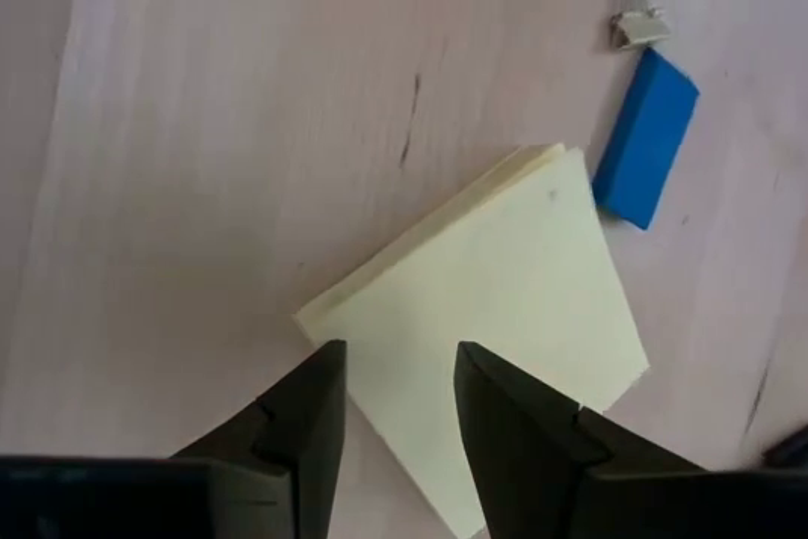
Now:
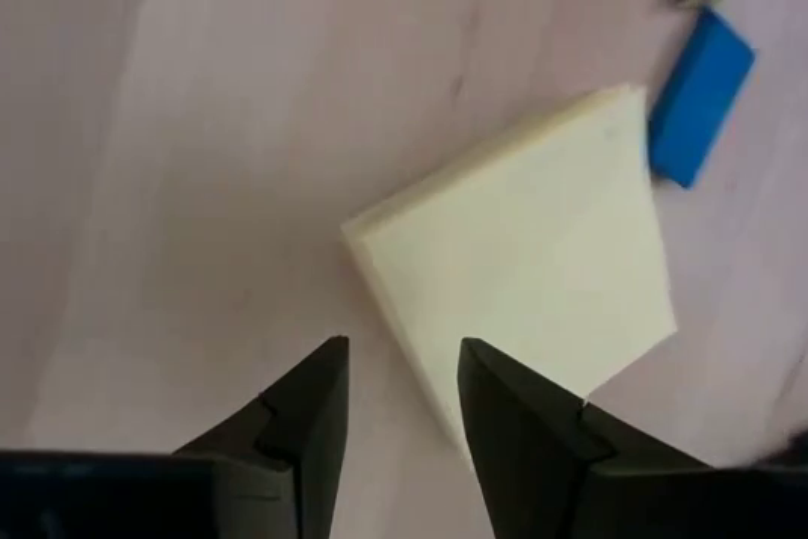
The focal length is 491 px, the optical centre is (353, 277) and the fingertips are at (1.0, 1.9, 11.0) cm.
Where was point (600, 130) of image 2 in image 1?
[544, 192]
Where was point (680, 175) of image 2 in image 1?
[637, 218]
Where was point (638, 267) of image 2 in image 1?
[604, 319]
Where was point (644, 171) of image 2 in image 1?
[595, 223]
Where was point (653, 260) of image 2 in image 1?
[618, 309]
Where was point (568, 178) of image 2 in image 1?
[527, 240]
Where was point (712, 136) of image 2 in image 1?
[664, 177]
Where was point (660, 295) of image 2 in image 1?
[630, 335]
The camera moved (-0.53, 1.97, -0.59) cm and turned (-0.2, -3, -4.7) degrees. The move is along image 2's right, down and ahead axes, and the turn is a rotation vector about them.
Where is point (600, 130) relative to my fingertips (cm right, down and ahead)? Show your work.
Match in image 1: (544, 192)
Lens distortion: small
With the camera's turn undone = (544, 192) rotated by (0.2, 3, 4.7) degrees = (581, 206)
Parallax in y = 206 - 130 = 76 px
Pixels from centre = 206 - 277 = -71 px
Depth = (focal length * move down - pixels from centre * move ahead) / parallax = (491 * 1.97 - (-71) * (-0.59)) / 76 = (967.27 - 41.89) / 76 = 925.38 / 76 = 12.2 cm
Right of the camera = (x - centre x) * depth / focal length = (600 - 353) * 12.2 / 491 = 6.1 cm
Down from the camera = (y - centre y) * depth / focal length = (130 - 277) * 12.2 / 491 = -3.7 cm
From the fingertips = (right, down, depth) - fingertips = (6.1, -3.7, 12.2) - (1.0, 1.9, 11.0) = (5.1, -5.6, 1.2) cm
Between the fingers? no
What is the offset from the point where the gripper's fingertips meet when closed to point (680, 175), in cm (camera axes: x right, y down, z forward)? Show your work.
Match in image 1: (637, 218)
Lens distortion: small
With the camera's turn undone = (637, 218) rotated by (0.2, 3, 4.7) degrees = (677, 240)
Parallax in y = 240 - 175 = 65 px
Pixels from centre = 240 - 277 = -37 px
Depth = (focal length * move down - pixels from centre * move ahead) / parallax = (491 * 1.97 - (-37) * (-0.59)) / 65 = (967.27 - 21.83) / 65 = 945.44 / 65 = 14.5 cm
Right of the camera = (x - centre x) * depth / focal length = (680 - 353) * 14.5 / 491 = 9.7 cm
Down from the camera = (y - centre y) * depth / focal length = (175 - 277) * 14.5 / 491 = -3.0 cm
From the fingertips = (right, down, depth) - fingertips = (9.7, -3.0, 14.5) - (1.0, 1.9, 11.0) = (8.7, -4.9, 3.5) cm
Between the fingers? no
